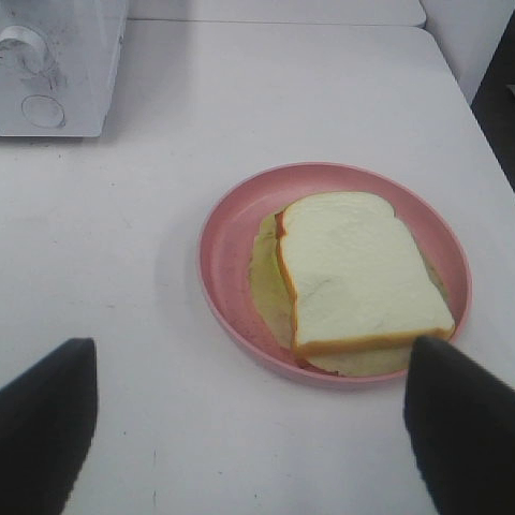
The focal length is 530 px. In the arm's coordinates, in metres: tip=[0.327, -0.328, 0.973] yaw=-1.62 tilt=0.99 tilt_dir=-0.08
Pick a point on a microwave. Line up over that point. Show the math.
Microwave: at (2, 67)
Where the gripper would land: below the image
Offset right in the image ~ -0.193 m
Offset up in the image ~ 0.331 m
Image right, in the arm's axes = (cos(yaw), sin(yaw)) = (cos(-1.62), sin(-1.62)) = (-0.049, -0.999)
Image up, in the arm's axes = (-sin(yaw), cos(yaw)) = (0.999, -0.049)
Move = offset right * image right + offset up * image up = -0.193 * (-0.049, -0.999) + 0.331 * (0.999, -0.049) = (0.340, 0.177) m
Goal = tip + move = (0.327, -0.328) + (0.340, 0.177) = (0.667, -0.151) m
Length of the move = sqrt(0.340**2 + 0.177**2) = 0.383 m
Lined up before moving (within 0.02 m)? 0.383 >= 0.02, so no
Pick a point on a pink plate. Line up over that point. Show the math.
Pink plate: at (231, 225)
Where the gripper would land: below the image
Offset right in the image ~ -0.001 m
Offset up in the image ~ 0.226 m
Image right, in the arm's axes = (cos(yaw), sin(yaw)) = (cos(-1.62), sin(-1.62)) = (-0.049, -0.999)
Image up, in the arm's axes = (-sin(yaw), cos(yaw)) = (0.999, -0.049)
Move = offset right * image right + offset up * image up = -0.001 * (-0.049, -0.999) + 0.226 * (0.999, -0.049) = (0.226, -0.010) m
Goal = tip + move = (0.327, -0.328) + (0.226, -0.010) = (0.553, -0.338) m
Length of the move = sqrt(0.226**2 + (-0.010)**2) = 0.226 m
Lined up before moving (within 0.02 m)? 0.226 >= 0.02, so no
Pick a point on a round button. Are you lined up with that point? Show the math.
Round button: at (43, 112)
Where the gripper would land: below the image
Offset right in the image ~ -0.170 m
Offset up in the image ~ 0.329 m
Image right, in the arm's axes = (cos(yaw), sin(yaw)) = (cos(-1.62), sin(-1.62)) = (-0.049, -0.999)
Image up, in the arm's axes = (-sin(yaw), cos(yaw)) = (0.999, -0.049)
Move = offset right * image right + offset up * image up = -0.170 * (-0.049, -0.999) + 0.329 * (0.999, -0.049) = (0.337, 0.154) m
Goal = tip + move = (0.327, -0.328) + (0.337, 0.154) = (0.664, -0.174) m
Length of the move = sqrt(0.337**2 + 0.154**2) = 0.371 m
Lined up (within 0.02 m)? 0.371 >= 0.02, so no
